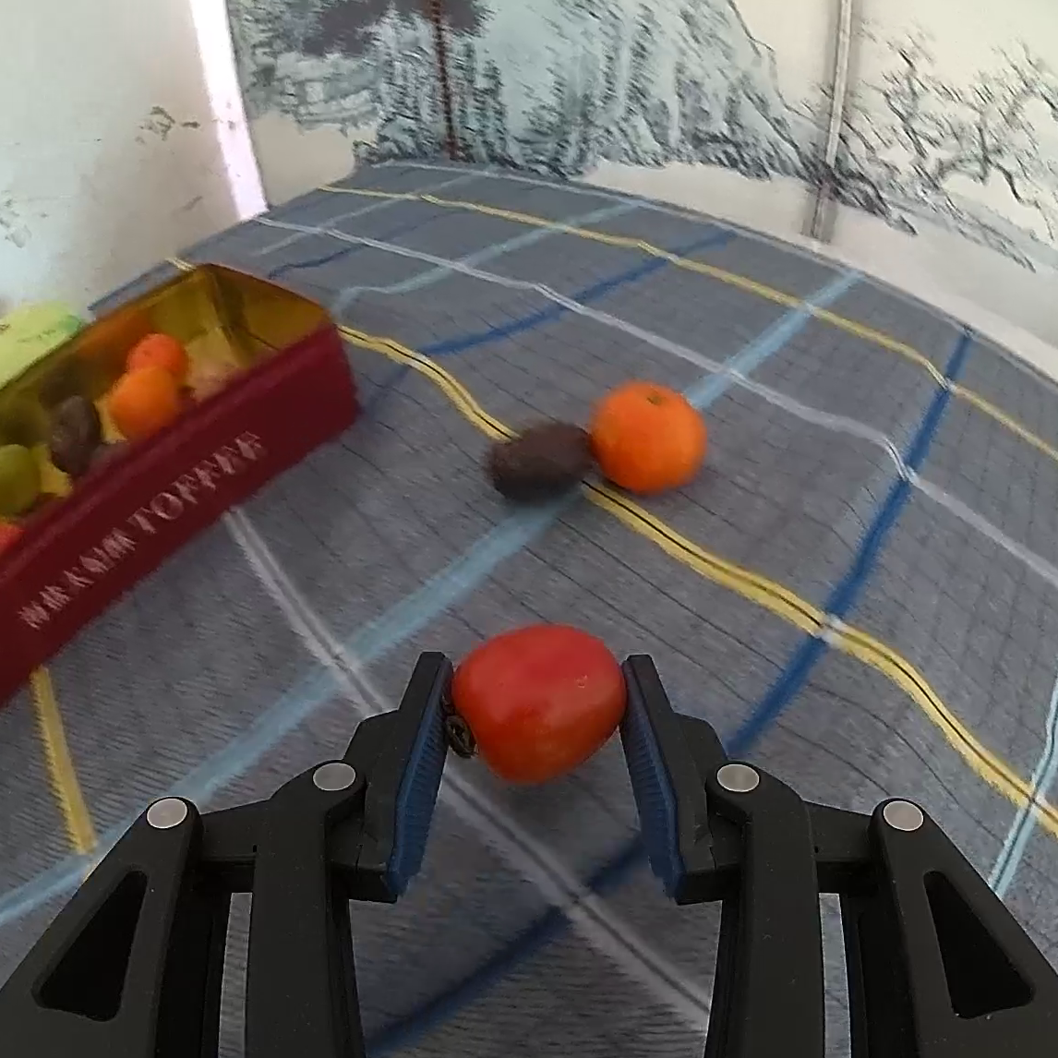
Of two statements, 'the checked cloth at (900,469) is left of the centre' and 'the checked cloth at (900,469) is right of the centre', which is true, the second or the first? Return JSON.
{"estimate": "the second"}
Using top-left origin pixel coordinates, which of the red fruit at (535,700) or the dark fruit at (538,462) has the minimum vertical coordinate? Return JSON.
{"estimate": "the dark fruit"}
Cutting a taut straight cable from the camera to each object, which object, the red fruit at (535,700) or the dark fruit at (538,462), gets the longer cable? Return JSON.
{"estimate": "the dark fruit"}
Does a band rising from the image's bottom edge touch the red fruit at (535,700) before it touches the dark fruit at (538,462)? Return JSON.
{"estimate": "yes"}
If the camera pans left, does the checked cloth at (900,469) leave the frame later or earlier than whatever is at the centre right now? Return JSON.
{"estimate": "earlier"}
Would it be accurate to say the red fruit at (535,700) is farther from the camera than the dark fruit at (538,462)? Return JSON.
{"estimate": "no"}
